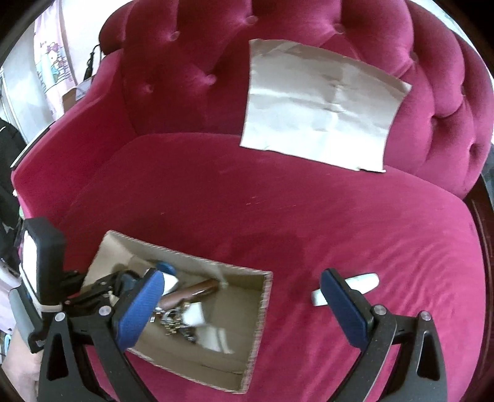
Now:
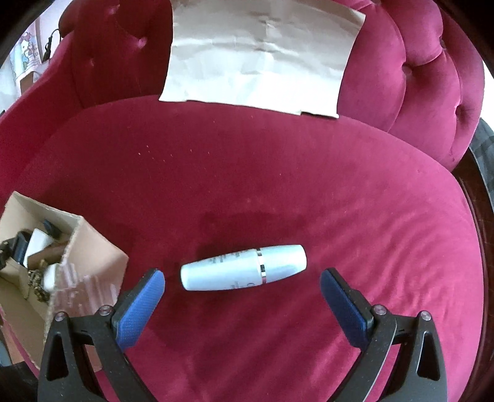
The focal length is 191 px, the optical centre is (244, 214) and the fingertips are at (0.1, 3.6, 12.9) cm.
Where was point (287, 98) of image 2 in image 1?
[347, 153]
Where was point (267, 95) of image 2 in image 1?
[333, 150]
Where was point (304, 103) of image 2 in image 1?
[359, 158]
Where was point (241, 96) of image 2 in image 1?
[313, 150]
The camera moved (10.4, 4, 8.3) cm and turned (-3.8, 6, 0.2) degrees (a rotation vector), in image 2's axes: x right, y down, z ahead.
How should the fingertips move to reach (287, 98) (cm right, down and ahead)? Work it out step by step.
Same point in image 1: (347, 153)
Lens distortion: too large to triangulate
Depth by eye ≈ 25.2 cm
Right of the camera ≈ 6.8 cm
Down from the camera ≈ -18.1 cm
From the fingertips = (right, down, depth) - fingertips = (6.8, -18.1, 25.2) - (0.1, 3.6, 12.9) = (6.7, -21.7, 12.3) cm
Would closing now pinch that exact spot? no
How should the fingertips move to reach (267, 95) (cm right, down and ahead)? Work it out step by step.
Same point in image 1: (333, 150)
Lens distortion: too large to triangulate
Depth by eye ≈ 25.3 cm
Right of the camera ≈ 3.6 cm
Down from the camera ≈ -18.5 cm
From the fingertips = (right, down, depth) - fingertips = (3.6, -18.5, 25.3) - (0.1, 3.6, 12.9) = (3.5, -22.1, 12.4) cm
Would closing now pinch that exact spot? no
